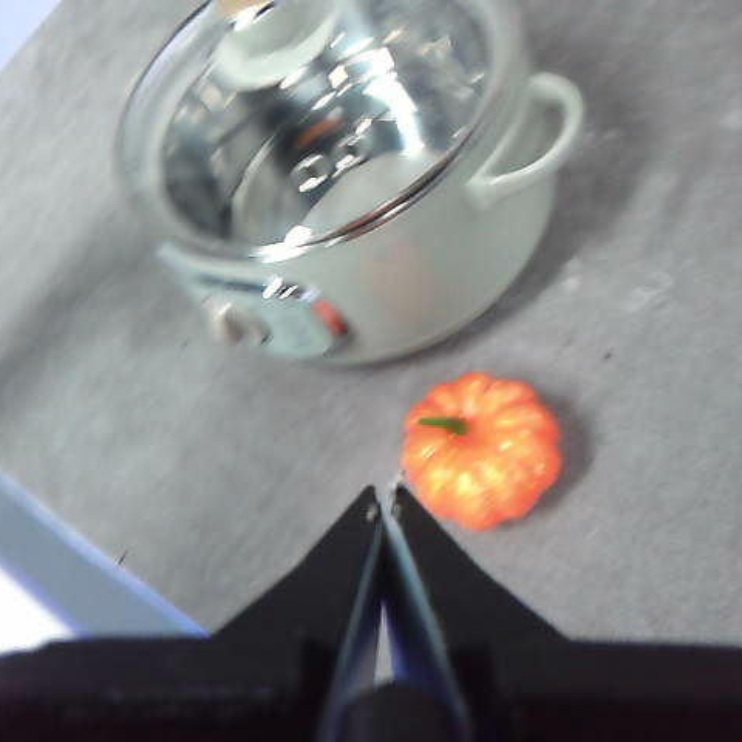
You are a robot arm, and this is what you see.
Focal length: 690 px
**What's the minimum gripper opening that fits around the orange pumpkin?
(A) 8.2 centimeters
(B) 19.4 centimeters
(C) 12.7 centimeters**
(A) 8.2 centimeters

